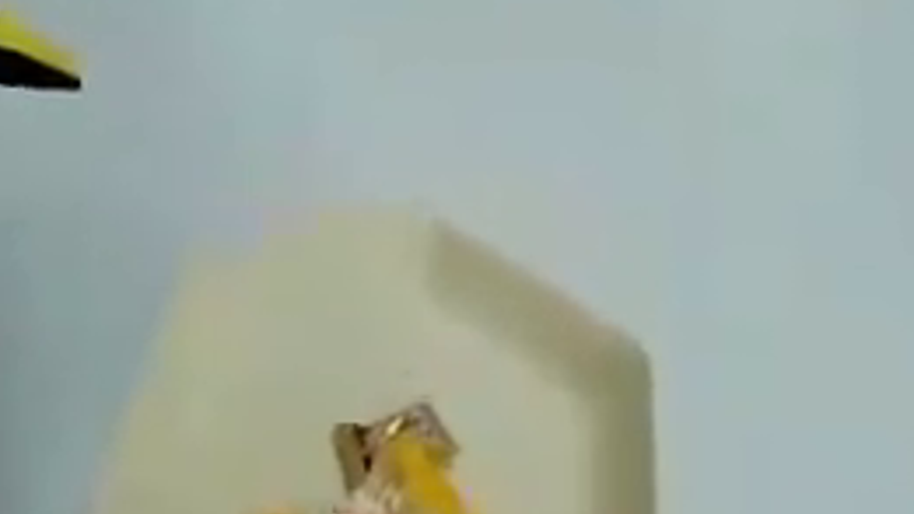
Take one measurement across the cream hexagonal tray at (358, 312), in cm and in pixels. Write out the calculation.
True size: about 20.2 cm
Opposite edges: (127, 410), (649, 410)
Apparent size = 649 - 127 = 522 px
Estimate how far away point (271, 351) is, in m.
0.313
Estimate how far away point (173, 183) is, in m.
0.385
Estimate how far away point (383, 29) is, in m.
0.494
